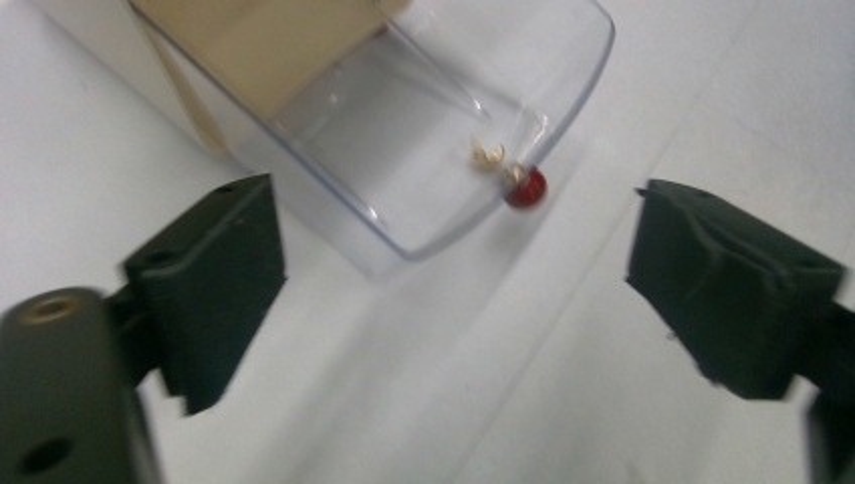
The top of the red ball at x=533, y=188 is 33 mm above the table.
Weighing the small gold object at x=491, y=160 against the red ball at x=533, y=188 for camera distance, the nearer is the red ball.
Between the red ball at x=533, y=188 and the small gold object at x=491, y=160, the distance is 43 mm.
